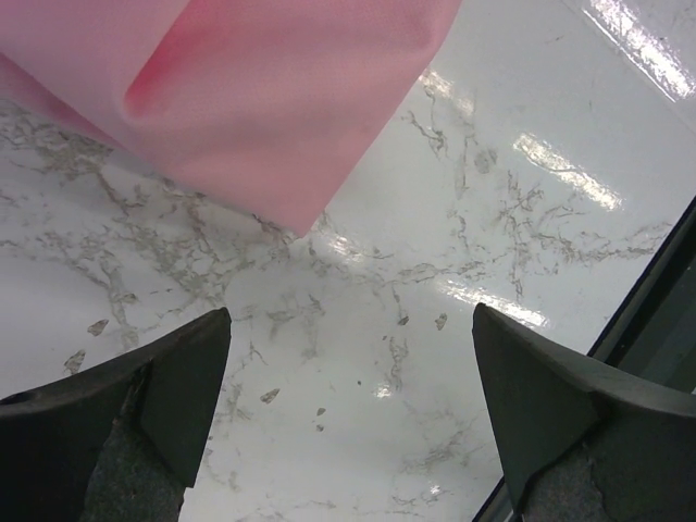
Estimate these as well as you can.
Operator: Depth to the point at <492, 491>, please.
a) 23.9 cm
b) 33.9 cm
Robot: b)
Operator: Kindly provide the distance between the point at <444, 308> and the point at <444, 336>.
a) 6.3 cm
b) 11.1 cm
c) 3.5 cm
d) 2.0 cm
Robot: d)
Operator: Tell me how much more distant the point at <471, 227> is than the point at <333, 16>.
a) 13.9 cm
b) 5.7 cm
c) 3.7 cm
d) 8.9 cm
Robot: d)
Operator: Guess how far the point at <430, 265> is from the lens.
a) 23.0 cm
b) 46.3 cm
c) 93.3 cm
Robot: a)
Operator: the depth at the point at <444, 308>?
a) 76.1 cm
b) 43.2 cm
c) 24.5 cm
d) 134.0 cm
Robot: c)
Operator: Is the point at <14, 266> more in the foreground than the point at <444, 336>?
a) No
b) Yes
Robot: b)
